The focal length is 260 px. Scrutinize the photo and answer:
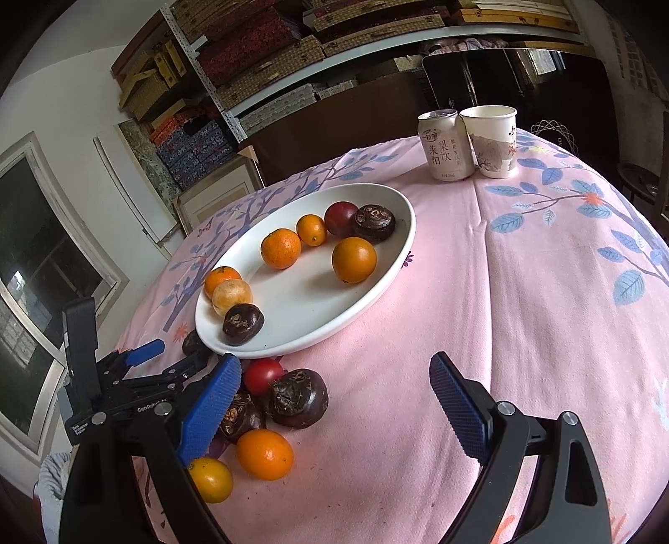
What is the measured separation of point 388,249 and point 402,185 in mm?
154

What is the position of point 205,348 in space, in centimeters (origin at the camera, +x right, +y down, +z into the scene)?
(-13.0, 6.3, 22.7)

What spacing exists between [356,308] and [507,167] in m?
0.261

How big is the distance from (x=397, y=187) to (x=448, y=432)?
0.310 metres

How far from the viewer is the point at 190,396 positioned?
0.255 ft

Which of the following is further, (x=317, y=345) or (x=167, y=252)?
(x=167, y=252)

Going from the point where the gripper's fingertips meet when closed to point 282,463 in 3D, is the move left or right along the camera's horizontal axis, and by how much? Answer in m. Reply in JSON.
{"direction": "left", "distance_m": 0.033}

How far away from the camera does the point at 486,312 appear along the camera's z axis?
15.7 centimetres

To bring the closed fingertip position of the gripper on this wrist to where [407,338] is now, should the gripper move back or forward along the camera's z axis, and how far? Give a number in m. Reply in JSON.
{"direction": "forward", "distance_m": 0.046}

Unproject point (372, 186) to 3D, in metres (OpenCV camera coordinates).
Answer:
(0.044, -0.118, 0.291)

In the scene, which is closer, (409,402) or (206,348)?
(409,402)

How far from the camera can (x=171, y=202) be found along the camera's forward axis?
132.7cm

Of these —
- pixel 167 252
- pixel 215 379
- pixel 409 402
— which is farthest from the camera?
pixel 167 252

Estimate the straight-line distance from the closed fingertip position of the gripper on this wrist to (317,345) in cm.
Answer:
7.6

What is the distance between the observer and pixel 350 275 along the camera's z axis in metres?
0.208

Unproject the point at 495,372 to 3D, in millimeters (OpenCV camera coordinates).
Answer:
(96, 52, 127)

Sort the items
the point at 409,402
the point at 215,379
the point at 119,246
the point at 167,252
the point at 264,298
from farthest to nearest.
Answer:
the point at 167,252 → the point at 119,246 → the point at 264,298 → the point at 409,402 → the point at 215,379

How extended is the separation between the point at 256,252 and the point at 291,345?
0.687 ft

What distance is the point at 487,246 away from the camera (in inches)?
7.67

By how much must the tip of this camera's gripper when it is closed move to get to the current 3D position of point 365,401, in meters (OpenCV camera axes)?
(0.018, 0.038, 0.026)

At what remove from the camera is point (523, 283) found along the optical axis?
15.3 cm

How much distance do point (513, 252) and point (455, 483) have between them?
175 millimetres

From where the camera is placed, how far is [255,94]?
90.0 cm

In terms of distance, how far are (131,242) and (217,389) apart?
150.1 cm

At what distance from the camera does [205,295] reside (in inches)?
11.13

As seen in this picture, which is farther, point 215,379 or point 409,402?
point 409,402

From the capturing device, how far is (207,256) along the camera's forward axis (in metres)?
0.465
